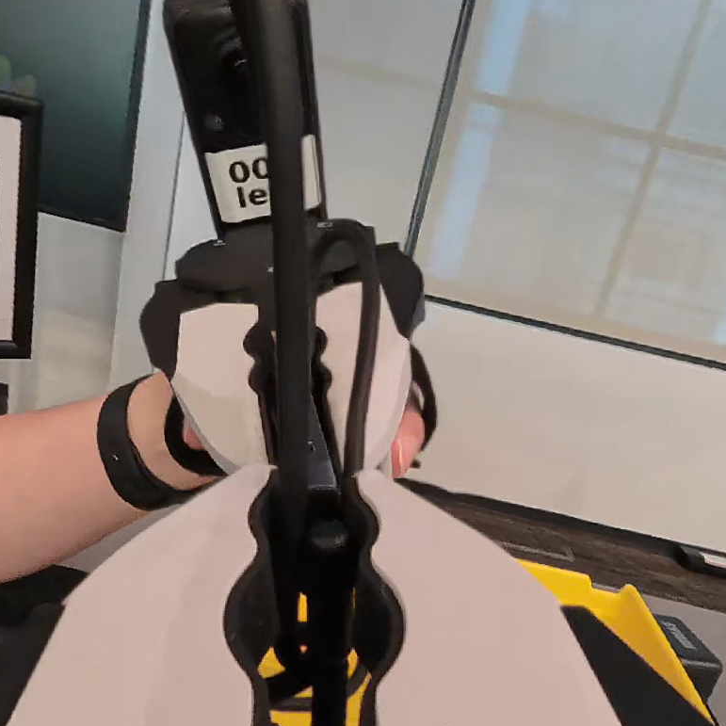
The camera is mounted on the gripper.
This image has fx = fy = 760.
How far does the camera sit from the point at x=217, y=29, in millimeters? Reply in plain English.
Measured from the camera, the point at x=217, y=29 is 254mm away.

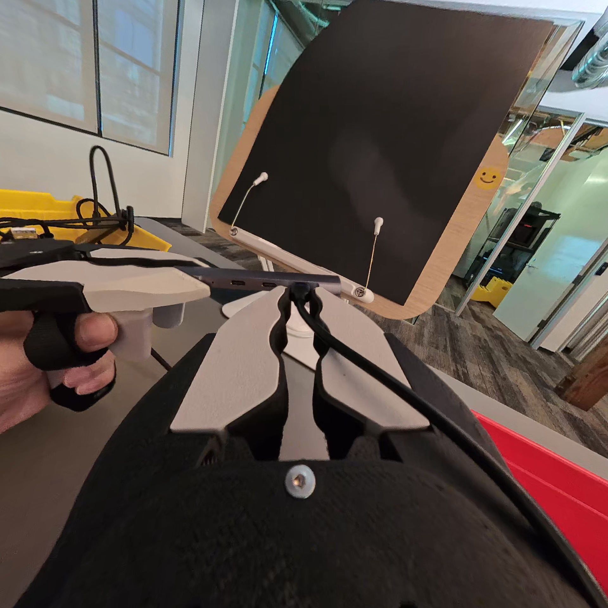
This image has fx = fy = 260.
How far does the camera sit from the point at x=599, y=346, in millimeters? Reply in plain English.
Measured from the camera, the point at x=599, y=346 is 2078mm away.

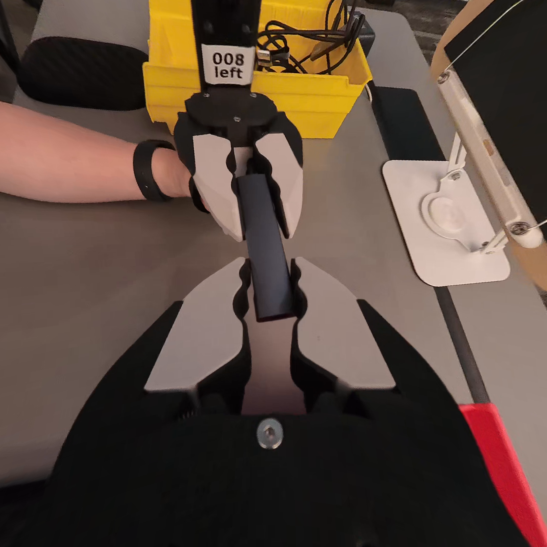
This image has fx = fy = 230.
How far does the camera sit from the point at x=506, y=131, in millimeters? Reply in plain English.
Measured from the camera, the point at x=506, y=131 is 218mm away.

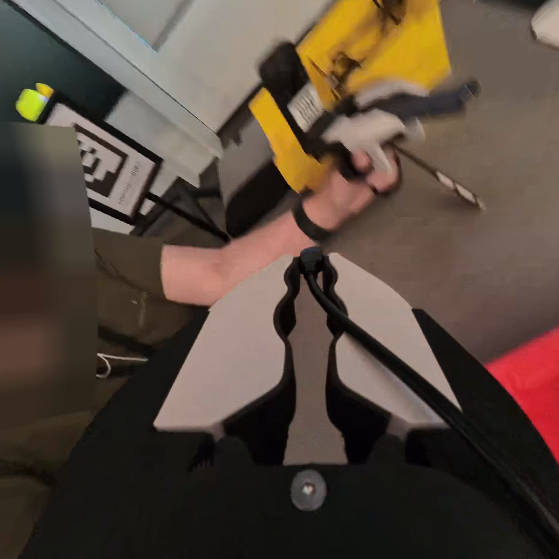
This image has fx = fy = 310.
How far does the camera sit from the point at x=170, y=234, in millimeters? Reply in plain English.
Measured from the camera, the point at x=170, y=234 is 2941mm away.

